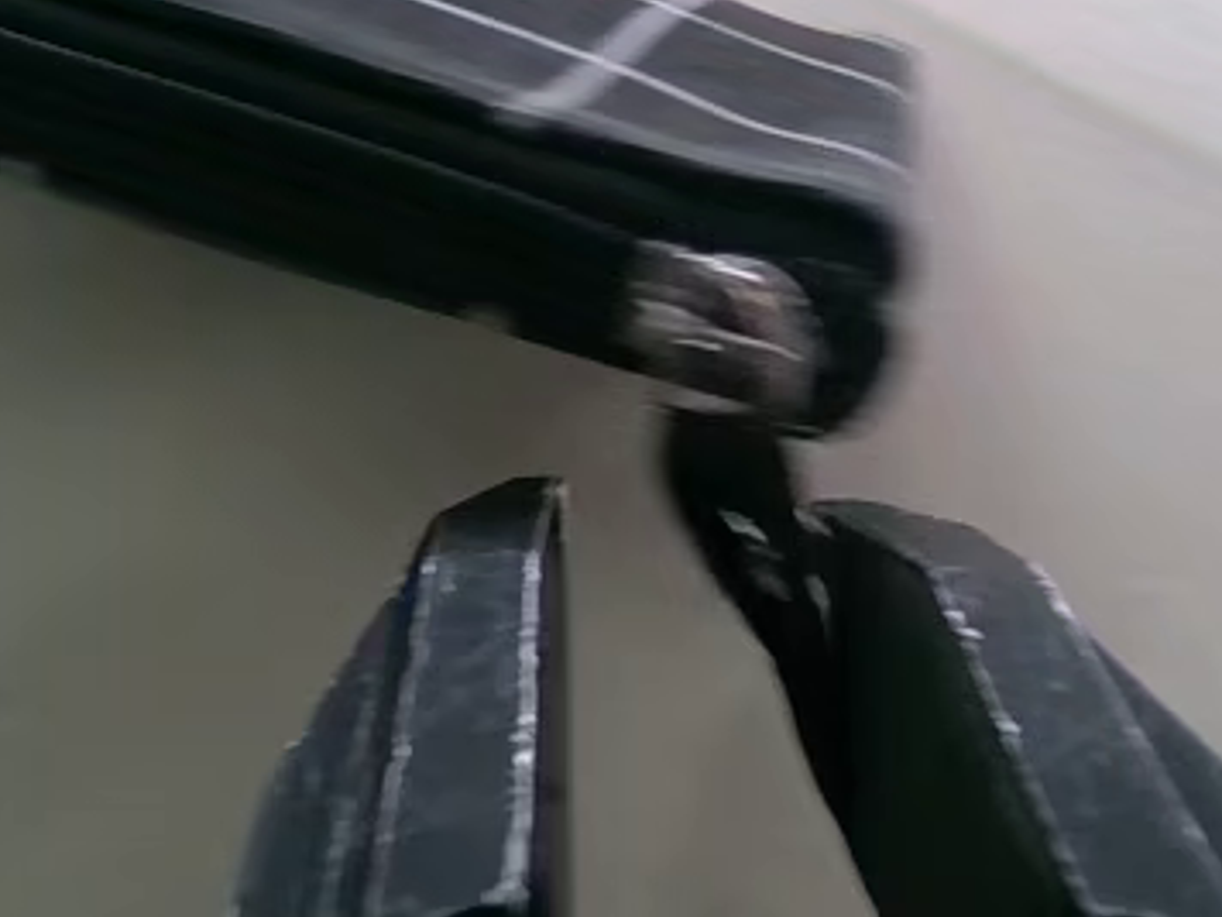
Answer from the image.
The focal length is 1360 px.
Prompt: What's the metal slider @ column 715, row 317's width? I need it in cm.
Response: 1.3 cm

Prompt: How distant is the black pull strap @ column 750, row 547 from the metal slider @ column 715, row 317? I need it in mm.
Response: 17 mm

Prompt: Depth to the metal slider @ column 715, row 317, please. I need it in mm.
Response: 90 mm

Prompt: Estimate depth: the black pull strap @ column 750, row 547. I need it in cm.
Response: 9.5 cm

